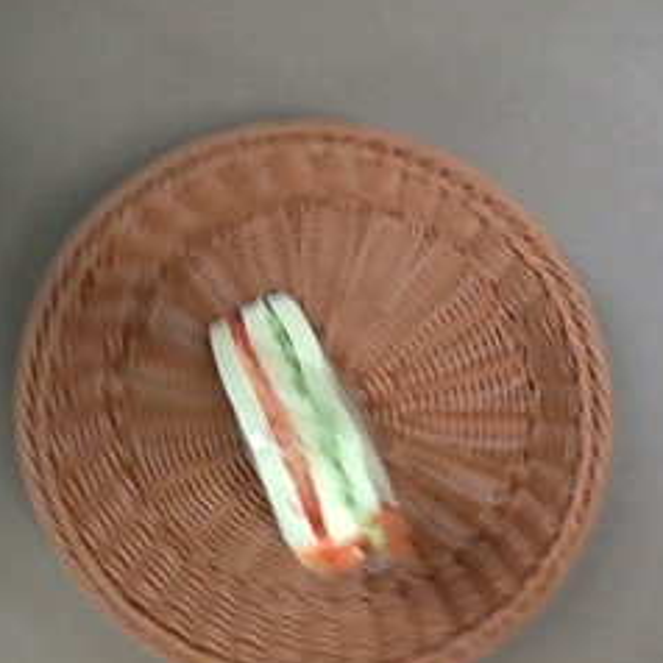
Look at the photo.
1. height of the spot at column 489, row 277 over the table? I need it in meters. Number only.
0.016
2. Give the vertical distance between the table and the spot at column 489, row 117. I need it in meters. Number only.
0.000
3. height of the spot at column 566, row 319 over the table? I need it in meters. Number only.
0.052
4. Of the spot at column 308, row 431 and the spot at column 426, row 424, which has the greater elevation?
spot at column 308, row 431
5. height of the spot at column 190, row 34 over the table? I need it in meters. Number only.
0.000
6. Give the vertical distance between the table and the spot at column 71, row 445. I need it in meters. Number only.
0.037
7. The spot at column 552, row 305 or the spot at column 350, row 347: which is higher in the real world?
spot at column 552, row 305
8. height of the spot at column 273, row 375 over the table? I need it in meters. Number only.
0.062
